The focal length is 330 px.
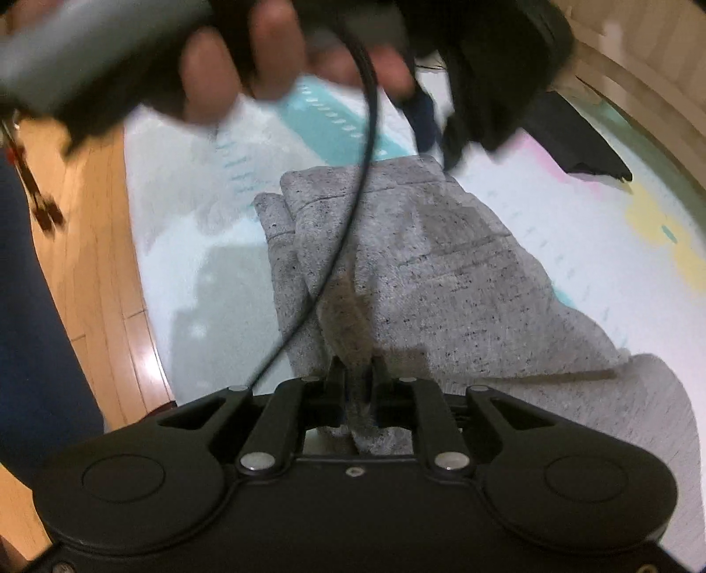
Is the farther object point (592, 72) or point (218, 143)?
point (592, 72)

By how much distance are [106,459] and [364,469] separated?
0.054 m

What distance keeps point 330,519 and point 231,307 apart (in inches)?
6.98

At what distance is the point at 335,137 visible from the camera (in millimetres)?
304

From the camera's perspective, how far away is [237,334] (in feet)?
0.633

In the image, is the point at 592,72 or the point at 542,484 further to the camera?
the point at 592,72

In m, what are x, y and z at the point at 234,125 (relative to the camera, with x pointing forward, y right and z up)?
(0.302, -0.131, 0.184)

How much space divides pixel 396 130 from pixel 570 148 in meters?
0.281

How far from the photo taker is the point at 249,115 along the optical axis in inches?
12.32

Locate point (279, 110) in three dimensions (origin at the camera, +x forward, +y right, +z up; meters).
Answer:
(0.322, -0.088, 0.210)

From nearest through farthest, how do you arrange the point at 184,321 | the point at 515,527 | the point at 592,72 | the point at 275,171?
the point at 515,527
the point at 184,321
the point at 275,171
the point at 592,72

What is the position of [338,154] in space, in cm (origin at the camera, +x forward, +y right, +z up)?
(28.8, -1.8, 13.3)

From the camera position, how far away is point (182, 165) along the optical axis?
0.887 ft

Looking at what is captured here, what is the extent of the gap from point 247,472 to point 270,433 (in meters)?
0.014

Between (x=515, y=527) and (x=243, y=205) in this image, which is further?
(x=243, y=205)

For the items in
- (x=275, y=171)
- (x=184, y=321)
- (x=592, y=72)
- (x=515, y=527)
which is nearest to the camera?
(x=515, y=527)

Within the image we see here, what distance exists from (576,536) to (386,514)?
3.2 centimetres

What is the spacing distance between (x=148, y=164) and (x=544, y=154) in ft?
1.646

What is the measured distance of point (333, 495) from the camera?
5.1 centimetres

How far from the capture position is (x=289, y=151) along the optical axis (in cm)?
28.4

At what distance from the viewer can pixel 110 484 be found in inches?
1.65

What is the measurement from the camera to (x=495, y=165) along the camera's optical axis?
1.111 feet

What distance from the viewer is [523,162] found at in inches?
14.09
